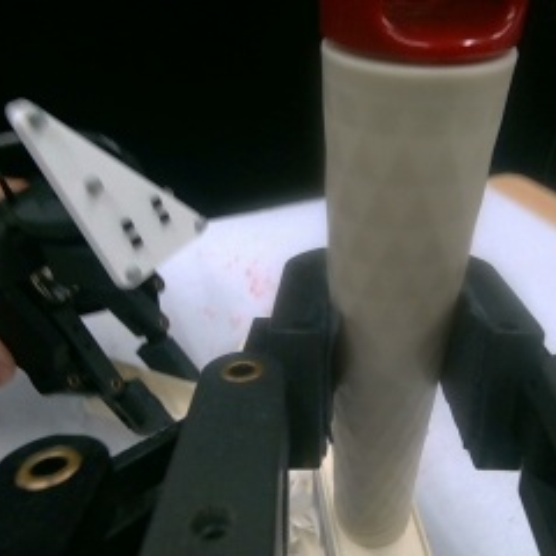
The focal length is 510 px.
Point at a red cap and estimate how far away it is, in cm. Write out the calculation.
Pixel: (422, 31)
Edge pixels: (325, 32), (520, 32)
Apparent span = 520 - 325 = 195 px
True span: about 2.4 cm
Distance = focal length * true span / apparent span = 510 * 2.4 / 195 = 6.3 cm
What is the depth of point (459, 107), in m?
0.063
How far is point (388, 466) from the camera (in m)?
0.112
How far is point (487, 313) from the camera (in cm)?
8.0
